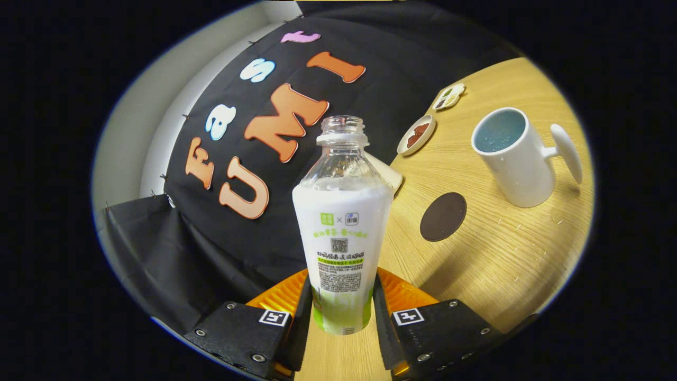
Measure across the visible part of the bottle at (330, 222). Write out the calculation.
Real span ≈ 5.1 cm
Edge pixels: (296, 216), (384, 233)
Span in the image = √((384 - 296)² + (233 - 216)²) = 90 px
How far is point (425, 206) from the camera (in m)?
0.323
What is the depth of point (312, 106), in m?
0.641
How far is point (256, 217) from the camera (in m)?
0.791
